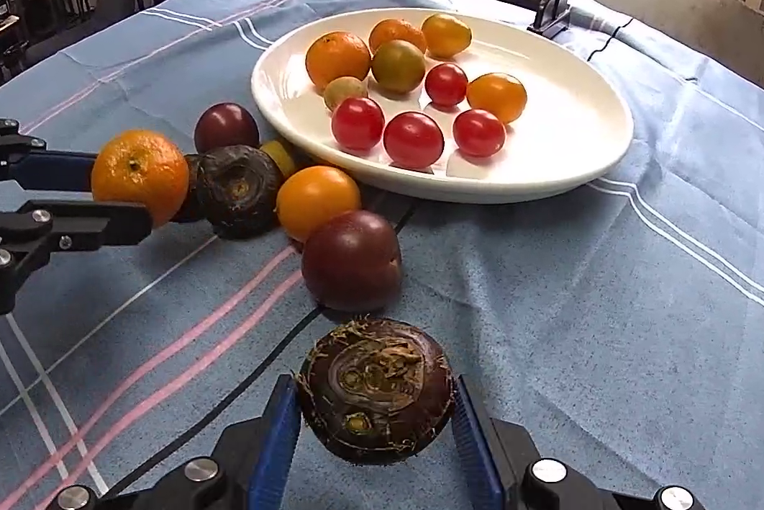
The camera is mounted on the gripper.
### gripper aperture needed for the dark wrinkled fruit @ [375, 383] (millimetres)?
About 41 millimetres, judging by the image.

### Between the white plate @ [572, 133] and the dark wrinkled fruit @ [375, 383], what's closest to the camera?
The dark wrinkled fruit is nearer the lens.

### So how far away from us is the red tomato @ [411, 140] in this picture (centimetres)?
Somewhere near 21.9 centimetres.

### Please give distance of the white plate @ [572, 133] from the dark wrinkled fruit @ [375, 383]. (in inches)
Roughly 9.5 inches.

